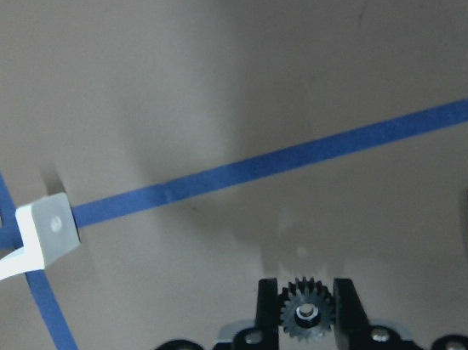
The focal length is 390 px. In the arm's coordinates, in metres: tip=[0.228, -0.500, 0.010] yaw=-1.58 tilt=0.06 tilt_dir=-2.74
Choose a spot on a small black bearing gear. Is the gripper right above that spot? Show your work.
Small black bearing gear: at (305, 315)
Spot straight below the gripper: (305, 303)
Offset right in the picture ~ -0.001 m
Offset up in the picture ~ 0.002 m
Picture right, in the arm's axes = (cos(yaw), sin(yaw)) = (cos(-1.58), sin(-1.58)) = (-0.009, -1.000)
Picture up, in the arm's axes = (-sin(yaw), cos(yaw)) = (1.000, -0.009)
Move = offset right * picture right + offset up * picture up = -0.001 * (-0.009, -1.000) + 0.002 * (1.000, -0.009) = (0.002, 0.001) m
Goal = tip + move = (0.228, -0.500) + (0.002, 0.001) = (0.230, -0.499) m
Distance to move = sqrt(0.002**2 + 0.001**2) = 0.002 m
Lined up (within 0.02 m)? 0.002 < 0.02, so yes
